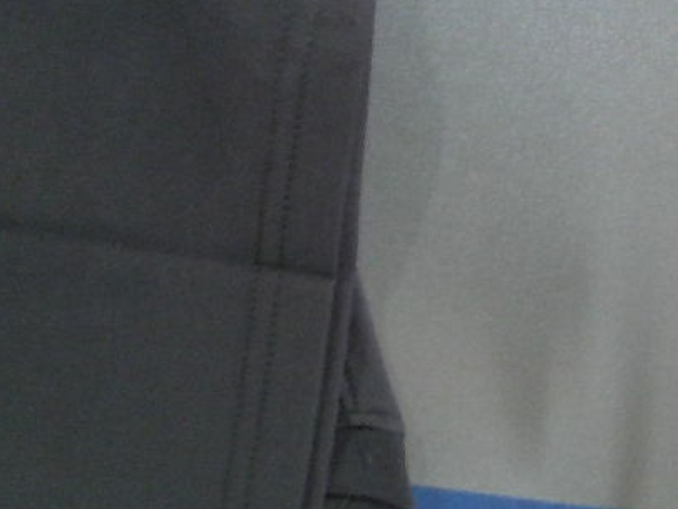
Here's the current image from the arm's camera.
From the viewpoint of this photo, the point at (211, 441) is 20 centimeters away.
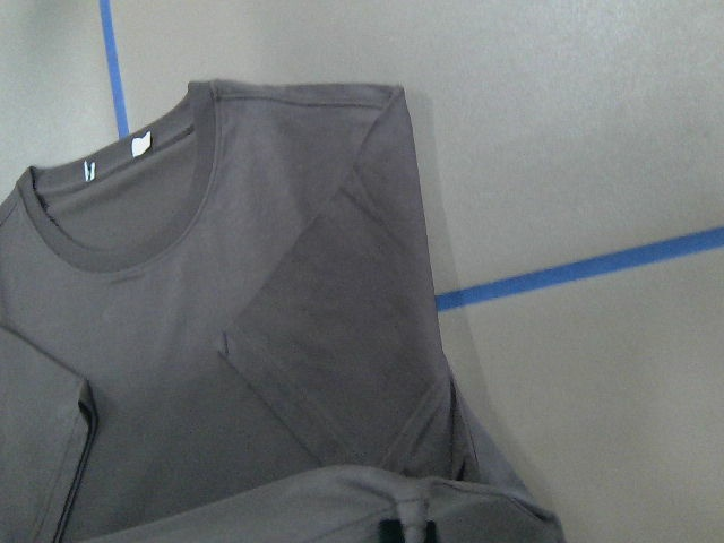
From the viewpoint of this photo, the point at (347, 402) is 32 centimeters away.
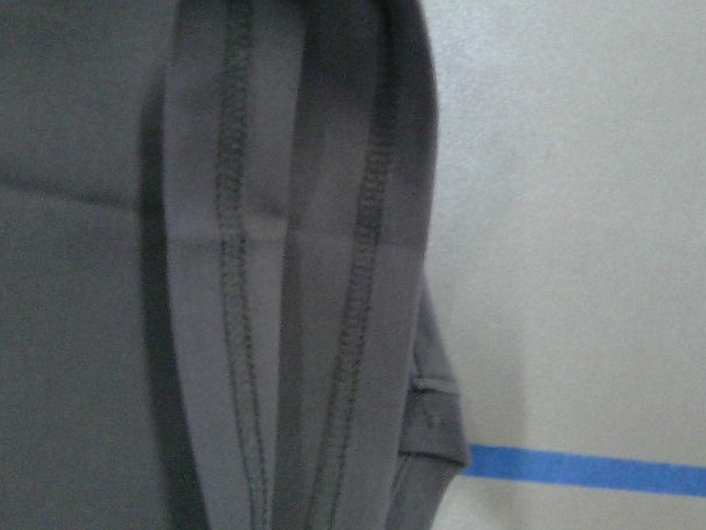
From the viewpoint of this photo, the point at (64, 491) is 14 centimeters away.
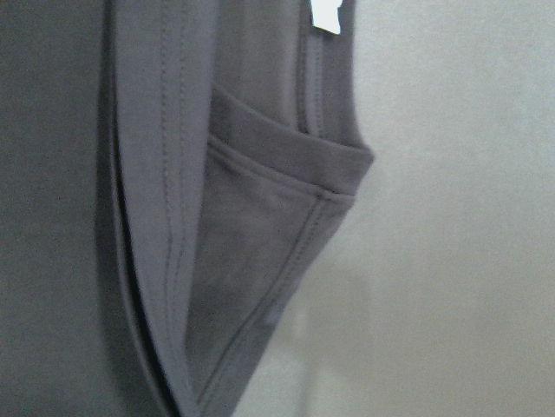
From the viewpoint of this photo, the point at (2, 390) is 14 centimeters away.
